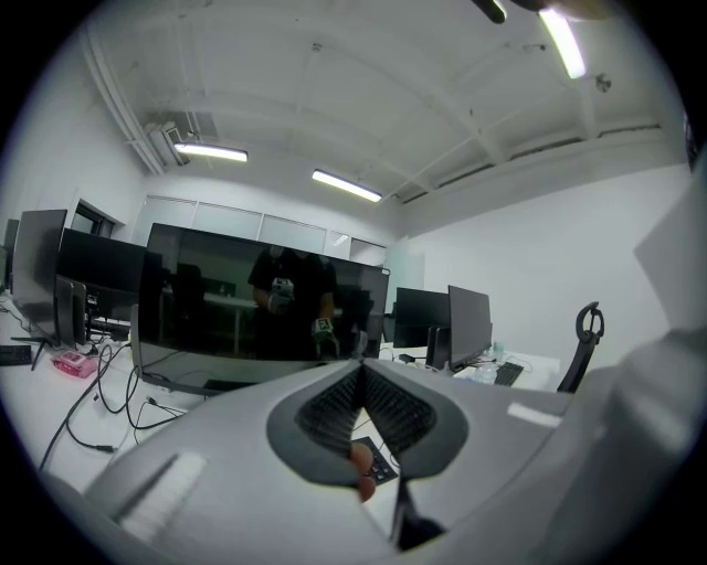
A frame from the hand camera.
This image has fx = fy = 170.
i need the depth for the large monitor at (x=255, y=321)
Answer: about 0.32 m
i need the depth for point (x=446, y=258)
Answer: about 2.64 m
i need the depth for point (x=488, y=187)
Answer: about 2.06 m
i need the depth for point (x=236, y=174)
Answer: about 2.27 m
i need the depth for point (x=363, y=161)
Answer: about 2.71 m
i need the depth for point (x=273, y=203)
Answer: about 2.60 m
